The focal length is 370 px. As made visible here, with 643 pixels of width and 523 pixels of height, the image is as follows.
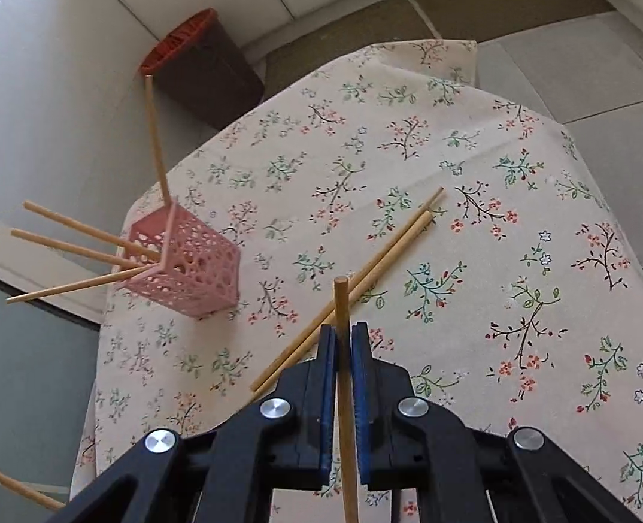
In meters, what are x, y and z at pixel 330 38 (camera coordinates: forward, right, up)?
(0.957, 0.019, 0.663)

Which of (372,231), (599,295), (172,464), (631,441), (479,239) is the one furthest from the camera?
(372,231)

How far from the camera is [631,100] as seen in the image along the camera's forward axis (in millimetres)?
462

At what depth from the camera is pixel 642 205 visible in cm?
40.8

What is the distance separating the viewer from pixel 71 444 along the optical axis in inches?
15.32

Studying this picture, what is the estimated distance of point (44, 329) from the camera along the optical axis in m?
0.42

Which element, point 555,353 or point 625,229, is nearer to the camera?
point 555,353

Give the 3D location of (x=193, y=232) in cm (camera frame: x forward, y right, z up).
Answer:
(33.3, -12.1, 2.6)

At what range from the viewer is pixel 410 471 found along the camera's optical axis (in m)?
0.07

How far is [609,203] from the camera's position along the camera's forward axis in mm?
441

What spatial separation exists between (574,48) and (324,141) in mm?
656

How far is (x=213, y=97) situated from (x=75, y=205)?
1.558 feet

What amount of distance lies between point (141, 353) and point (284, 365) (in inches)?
8.72

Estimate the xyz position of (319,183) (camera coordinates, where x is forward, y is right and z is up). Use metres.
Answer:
(0.372, -0.003, 0.080)

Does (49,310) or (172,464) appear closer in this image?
(172,464)

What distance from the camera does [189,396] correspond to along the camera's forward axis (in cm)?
34.7

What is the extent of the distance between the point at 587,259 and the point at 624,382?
9.4cm

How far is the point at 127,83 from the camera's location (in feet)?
2.66

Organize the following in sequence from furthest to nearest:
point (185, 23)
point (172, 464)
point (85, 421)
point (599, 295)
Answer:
point (185, 23)
point (85, 421)
point (599, 295)
point (172, 464)

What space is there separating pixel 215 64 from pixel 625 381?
1.00 m

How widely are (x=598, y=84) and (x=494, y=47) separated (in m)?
0.26

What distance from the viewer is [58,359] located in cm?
42.5

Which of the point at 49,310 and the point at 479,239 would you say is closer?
the point at 479,239
